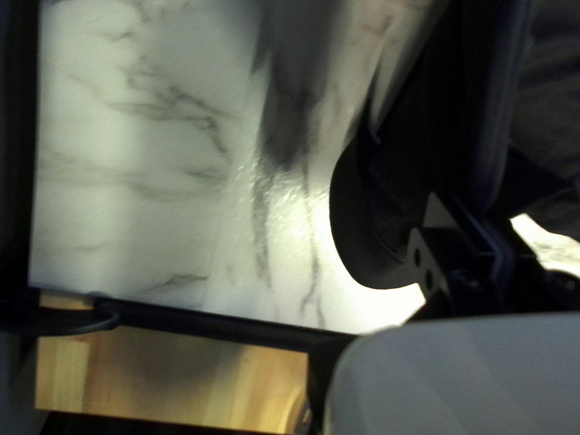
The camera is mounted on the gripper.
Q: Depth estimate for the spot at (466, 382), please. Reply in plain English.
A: Roughly 0.07 m from the viewpoint.
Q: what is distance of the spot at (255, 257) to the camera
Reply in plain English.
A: Around 0.41 m.
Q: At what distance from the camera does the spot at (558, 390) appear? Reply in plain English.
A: 0.07 m or so.
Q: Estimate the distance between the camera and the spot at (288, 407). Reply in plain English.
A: Its depth is about 0.50 m.
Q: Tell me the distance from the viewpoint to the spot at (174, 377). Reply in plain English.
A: Roughly 0.46 m.
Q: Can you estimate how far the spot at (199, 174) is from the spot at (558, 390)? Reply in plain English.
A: 0.33 m or so.
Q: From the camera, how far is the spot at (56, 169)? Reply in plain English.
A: About 0.35 m.
